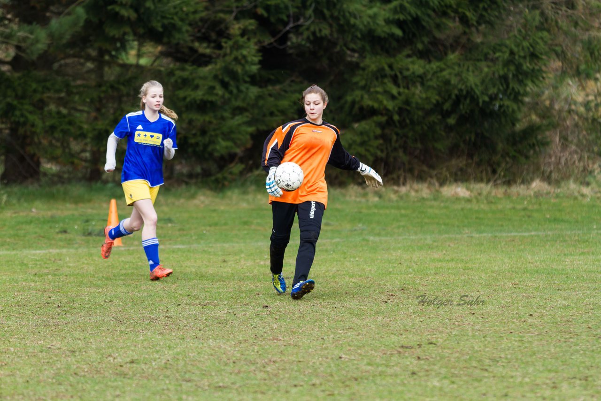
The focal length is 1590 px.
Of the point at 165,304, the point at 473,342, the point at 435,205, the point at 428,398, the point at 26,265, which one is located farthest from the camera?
the point at 435,205

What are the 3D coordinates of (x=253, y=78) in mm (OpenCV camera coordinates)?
(-1179, -3088, 40156)

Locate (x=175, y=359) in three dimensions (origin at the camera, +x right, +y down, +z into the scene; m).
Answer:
(-0.74, 0.95, 9.47)

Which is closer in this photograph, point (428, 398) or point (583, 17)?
point (428, 398)

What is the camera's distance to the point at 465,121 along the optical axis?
132 ft

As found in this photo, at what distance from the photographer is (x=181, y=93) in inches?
1417

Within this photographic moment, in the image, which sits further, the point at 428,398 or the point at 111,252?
the point at 111,252

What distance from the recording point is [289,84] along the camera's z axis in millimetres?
41094

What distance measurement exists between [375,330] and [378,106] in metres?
27.7

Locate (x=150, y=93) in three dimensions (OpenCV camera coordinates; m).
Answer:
(-1.56, -1.11, 16.52)

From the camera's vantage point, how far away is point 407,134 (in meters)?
40.4

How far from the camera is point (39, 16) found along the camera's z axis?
3709 cm

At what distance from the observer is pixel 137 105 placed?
36.9 m

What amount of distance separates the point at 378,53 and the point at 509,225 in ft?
42.9

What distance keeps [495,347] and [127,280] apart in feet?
24.2

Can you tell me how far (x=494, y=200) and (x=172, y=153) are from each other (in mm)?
20356

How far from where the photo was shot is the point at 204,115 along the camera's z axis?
3628 centimetres

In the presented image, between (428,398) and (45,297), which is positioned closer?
(428,398)

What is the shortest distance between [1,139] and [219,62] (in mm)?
5738

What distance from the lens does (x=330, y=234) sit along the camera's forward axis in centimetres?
2598

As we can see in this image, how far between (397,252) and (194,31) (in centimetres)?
1885

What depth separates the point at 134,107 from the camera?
36.8 metres

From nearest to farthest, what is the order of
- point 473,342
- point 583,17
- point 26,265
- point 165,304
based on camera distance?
point 473,342 < point 165,304 < point 26,265 < point 583,17
